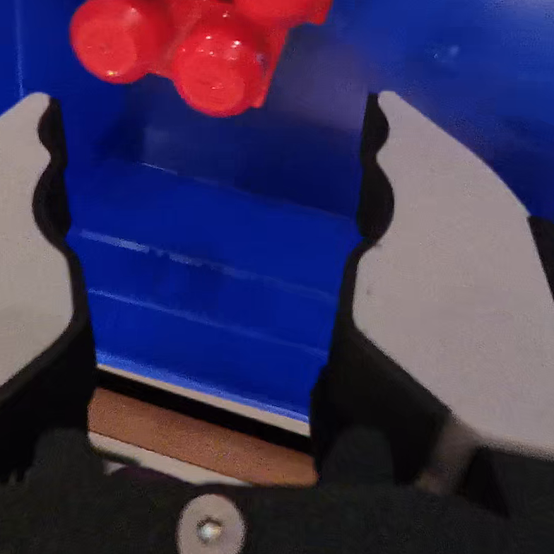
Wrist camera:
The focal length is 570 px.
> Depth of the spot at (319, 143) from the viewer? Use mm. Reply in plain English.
The camera is 252 millimeters from the spot at (319, 143).
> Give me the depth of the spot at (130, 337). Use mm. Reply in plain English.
It's roughly 218 millimeters from the lens.
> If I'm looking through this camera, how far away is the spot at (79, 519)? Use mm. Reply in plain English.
About 55 millimeters.
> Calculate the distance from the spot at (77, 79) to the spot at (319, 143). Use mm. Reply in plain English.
Straight line: 111 millimeters.
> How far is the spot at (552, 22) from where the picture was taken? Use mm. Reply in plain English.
Depth: 203 millimeters.
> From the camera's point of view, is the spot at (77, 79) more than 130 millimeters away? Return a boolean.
True
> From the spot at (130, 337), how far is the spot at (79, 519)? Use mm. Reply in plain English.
~167 millimeters
